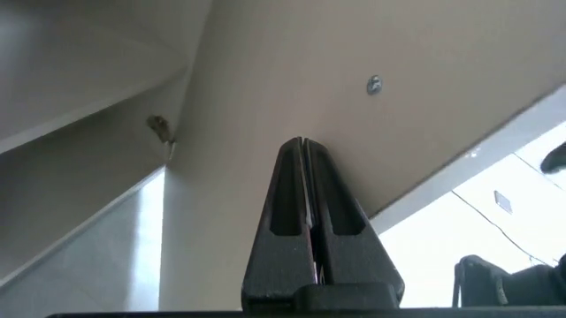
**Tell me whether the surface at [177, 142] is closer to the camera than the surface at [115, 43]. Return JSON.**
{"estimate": false}

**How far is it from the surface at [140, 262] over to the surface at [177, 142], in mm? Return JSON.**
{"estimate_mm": 298}

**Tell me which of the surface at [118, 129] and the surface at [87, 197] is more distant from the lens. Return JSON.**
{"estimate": "surface at [118, 129]"}

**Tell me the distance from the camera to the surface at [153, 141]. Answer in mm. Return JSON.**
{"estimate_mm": 627}

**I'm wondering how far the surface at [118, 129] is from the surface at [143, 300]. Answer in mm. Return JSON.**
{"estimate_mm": 378}

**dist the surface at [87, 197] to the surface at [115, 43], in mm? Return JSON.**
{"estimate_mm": 295}

